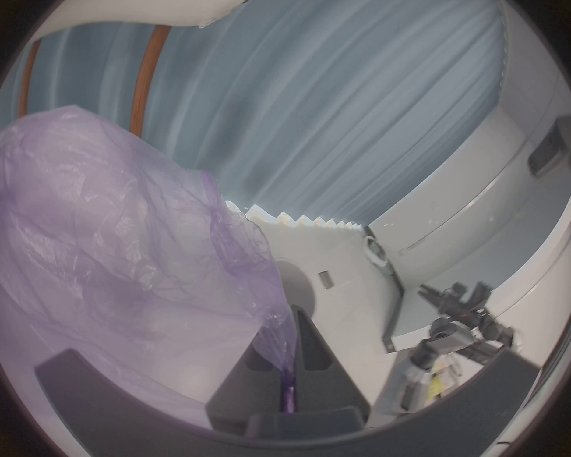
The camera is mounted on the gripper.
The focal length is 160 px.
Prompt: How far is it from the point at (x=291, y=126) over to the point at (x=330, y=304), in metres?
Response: roughly 0.946m

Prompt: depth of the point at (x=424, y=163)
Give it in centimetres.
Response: roughly 110.4cm

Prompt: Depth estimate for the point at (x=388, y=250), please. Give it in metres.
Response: roughly 1.846m

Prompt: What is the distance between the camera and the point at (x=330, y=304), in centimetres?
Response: roughly 88.0cm

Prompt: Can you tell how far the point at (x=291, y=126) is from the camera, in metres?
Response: roughly 0.536m

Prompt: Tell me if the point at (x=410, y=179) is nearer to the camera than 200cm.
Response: yep

